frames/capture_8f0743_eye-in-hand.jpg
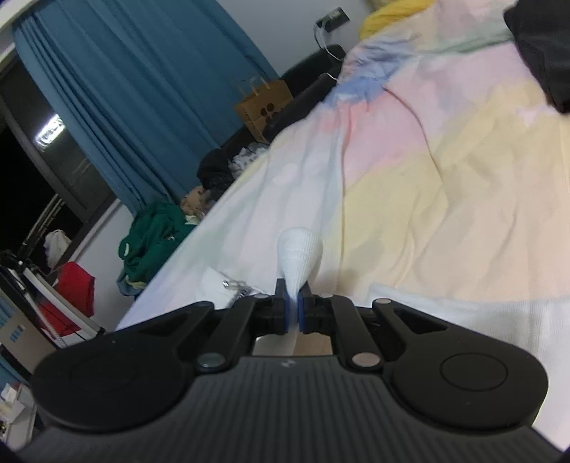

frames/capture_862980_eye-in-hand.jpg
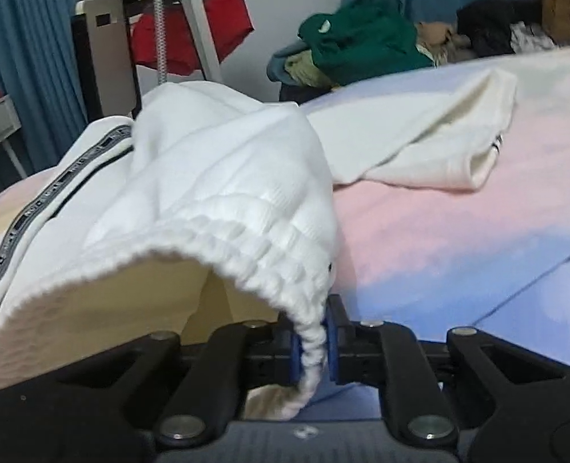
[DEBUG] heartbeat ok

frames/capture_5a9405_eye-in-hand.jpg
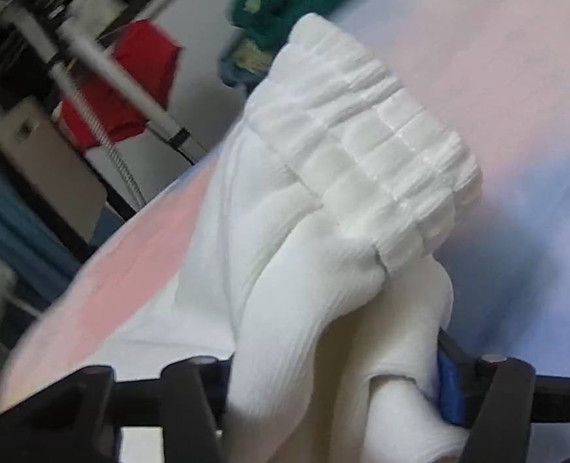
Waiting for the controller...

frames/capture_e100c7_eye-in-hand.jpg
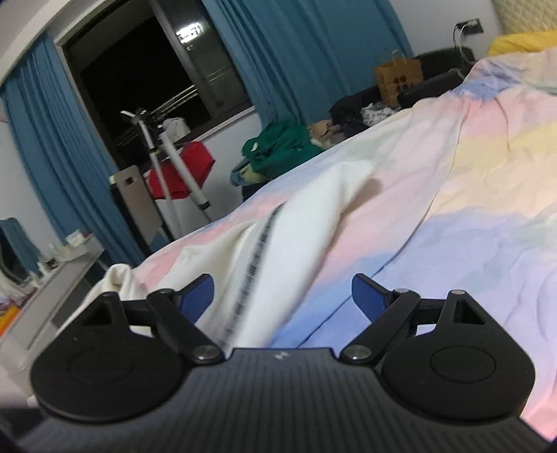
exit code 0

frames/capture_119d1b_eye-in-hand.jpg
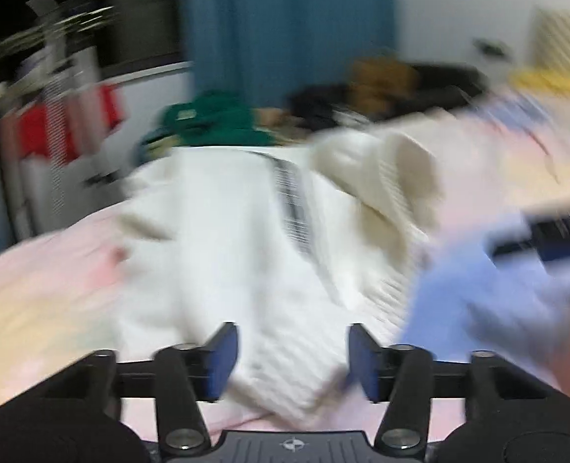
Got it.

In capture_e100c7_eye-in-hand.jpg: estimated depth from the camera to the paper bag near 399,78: 54 in
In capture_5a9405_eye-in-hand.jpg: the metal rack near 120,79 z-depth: 41 in
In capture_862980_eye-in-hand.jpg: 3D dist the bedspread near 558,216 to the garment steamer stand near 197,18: 39 in
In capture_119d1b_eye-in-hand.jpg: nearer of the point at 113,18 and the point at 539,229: the point at 539,229
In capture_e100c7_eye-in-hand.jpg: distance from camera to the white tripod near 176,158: 42 in
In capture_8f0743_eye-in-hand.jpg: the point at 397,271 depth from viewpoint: 8 in
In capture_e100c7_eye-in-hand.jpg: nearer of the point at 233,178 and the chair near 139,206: the chair near 139,206
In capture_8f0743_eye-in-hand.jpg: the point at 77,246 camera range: 45 in
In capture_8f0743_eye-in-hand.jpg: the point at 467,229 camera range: 7 in
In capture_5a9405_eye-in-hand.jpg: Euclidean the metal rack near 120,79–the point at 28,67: 44 in
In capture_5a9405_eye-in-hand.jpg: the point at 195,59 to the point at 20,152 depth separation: 24 in
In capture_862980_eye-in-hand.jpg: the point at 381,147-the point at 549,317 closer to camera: the point at 549,317
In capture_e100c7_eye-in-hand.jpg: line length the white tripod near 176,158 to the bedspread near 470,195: 43 in
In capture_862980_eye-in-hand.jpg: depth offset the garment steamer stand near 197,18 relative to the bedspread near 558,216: 27 in
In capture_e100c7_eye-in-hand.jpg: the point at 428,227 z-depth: 12 in
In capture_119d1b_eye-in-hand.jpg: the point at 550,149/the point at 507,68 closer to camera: the point at 550,149
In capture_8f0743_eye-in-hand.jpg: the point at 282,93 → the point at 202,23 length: 33 in
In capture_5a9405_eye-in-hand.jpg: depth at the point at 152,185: 69 in
